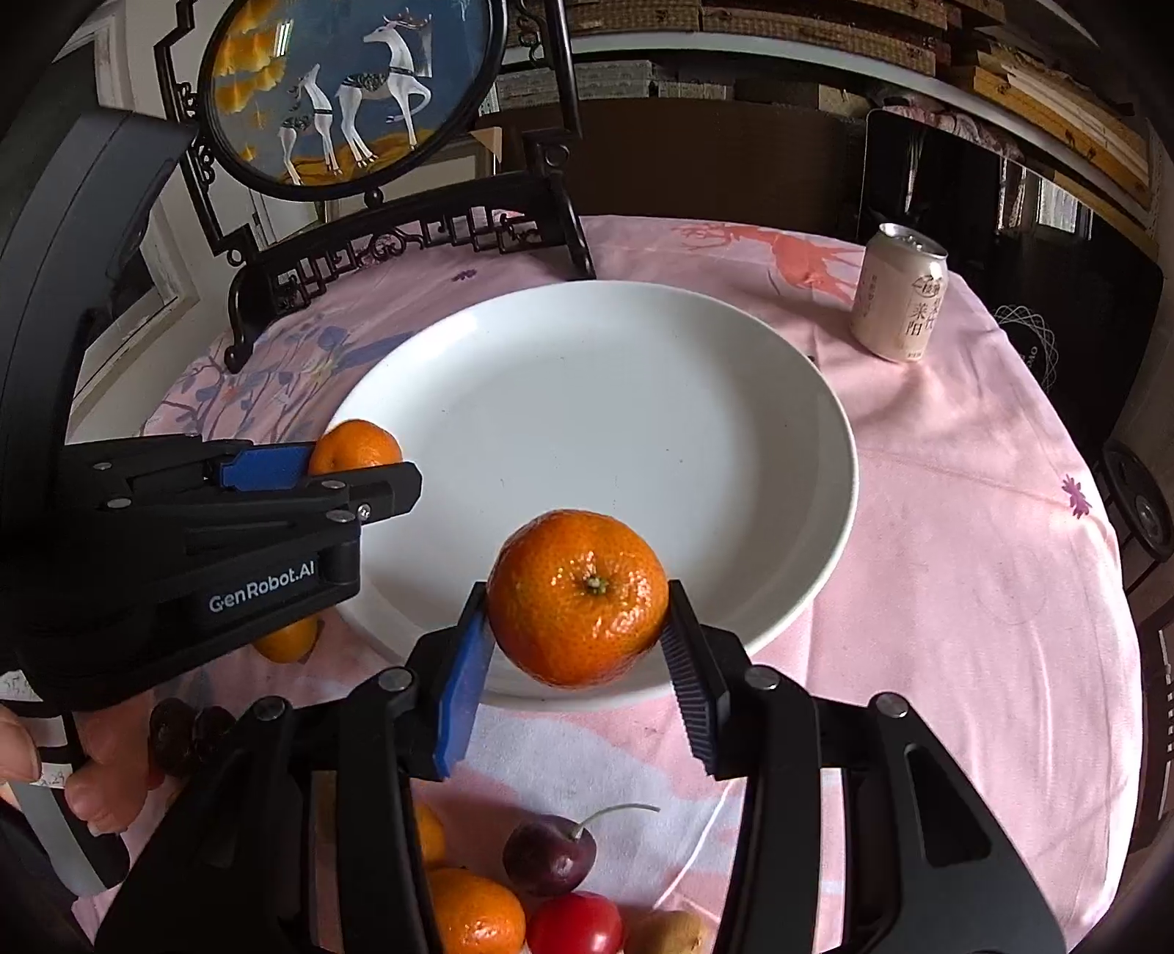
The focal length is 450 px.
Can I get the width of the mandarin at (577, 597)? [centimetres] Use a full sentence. Side to side, the width of the mandarin at (577, 597) is about 4.2 cm.
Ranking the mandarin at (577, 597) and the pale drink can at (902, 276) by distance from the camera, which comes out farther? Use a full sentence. As for the mandarin at (577, 597) and the pale drink can at (902, 276), the farther away is the pale drink can.
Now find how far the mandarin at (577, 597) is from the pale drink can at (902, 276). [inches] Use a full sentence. The vector from the pale drink can at (902, 276) to the mandarin at (577, 597) has a length of 11.2 in.
